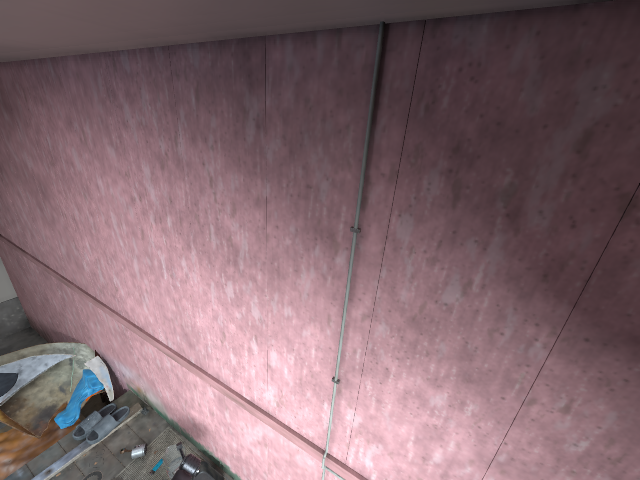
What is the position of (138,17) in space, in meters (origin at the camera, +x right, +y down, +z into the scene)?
(-0.375, -0.459, 0.553)

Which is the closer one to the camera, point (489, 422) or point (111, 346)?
point (489, 422)

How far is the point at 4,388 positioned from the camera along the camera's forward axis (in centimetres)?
183.4

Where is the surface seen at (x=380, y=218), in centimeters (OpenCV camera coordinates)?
(13.6, -4.8, 60.4)

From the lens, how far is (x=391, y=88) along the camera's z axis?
51.3cm

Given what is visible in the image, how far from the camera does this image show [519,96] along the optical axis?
1.402ft

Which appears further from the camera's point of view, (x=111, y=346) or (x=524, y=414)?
(x=111, y=346)

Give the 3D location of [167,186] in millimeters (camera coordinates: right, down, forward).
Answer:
(-546, -192, 961)

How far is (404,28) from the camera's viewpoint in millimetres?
474

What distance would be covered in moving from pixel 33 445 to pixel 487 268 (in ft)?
9.006

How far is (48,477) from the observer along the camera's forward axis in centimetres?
141.5

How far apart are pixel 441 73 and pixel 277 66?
0.358m

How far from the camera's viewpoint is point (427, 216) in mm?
553

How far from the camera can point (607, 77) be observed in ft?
1.235

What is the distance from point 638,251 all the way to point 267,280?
2.624ft

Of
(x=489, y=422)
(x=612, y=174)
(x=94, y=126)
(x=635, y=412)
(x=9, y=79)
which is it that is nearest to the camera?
(x=612, y=174)

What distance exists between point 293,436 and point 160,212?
100.0cm

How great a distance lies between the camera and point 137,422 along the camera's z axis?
1.714m

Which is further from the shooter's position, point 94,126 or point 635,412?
point 94,126

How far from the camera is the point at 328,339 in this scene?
2.627 ft

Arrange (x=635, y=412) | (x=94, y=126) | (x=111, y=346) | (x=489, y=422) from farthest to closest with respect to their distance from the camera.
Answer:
(x=111, y=346), (x=94, y=126), (x=489, y=422), (x=635, y=412)

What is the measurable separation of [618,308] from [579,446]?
1.056ft

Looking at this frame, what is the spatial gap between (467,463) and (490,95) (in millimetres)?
859
